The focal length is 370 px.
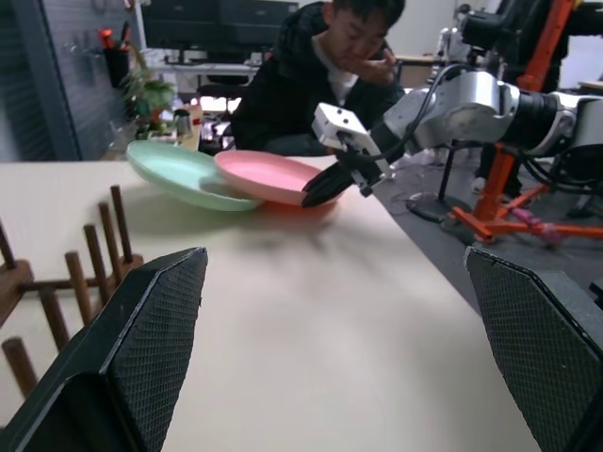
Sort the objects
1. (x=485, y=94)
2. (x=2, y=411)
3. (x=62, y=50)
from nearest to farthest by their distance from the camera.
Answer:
1. (x=2, y=411)
2. (x=485, y=94)
3. (x=62, y=50)

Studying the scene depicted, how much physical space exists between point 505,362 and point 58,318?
0.881 ft

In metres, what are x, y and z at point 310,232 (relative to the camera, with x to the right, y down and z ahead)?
(0.012, 0.006, 0.467)

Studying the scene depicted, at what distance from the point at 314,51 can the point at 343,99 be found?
0.154 m

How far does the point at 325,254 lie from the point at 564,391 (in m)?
0.358

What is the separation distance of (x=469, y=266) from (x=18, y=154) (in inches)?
49.27

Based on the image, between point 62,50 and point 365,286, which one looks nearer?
point 365,286

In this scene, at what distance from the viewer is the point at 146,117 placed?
128.1 cm

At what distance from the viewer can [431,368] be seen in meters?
0.278

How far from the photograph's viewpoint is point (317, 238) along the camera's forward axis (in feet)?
1.489

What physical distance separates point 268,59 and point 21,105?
71.7cm

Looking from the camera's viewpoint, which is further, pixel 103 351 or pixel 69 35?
pixel 69 35

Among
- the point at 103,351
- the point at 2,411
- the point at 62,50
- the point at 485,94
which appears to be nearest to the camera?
the point at 103,351

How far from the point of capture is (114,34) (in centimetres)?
128.3

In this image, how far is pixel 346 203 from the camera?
1.803ft

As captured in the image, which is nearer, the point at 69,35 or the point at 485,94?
the point at 485,94

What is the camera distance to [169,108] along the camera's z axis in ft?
4.063

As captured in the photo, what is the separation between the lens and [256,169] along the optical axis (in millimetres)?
579

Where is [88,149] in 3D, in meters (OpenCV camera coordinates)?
(-0.619, -0.228, 1.068)

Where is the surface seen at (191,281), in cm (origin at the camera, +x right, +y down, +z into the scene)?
(-2.7, 1.3, 9.1)

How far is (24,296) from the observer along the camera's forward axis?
0.327 metres

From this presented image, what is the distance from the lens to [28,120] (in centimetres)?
107.2

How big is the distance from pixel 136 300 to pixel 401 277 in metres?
0.352
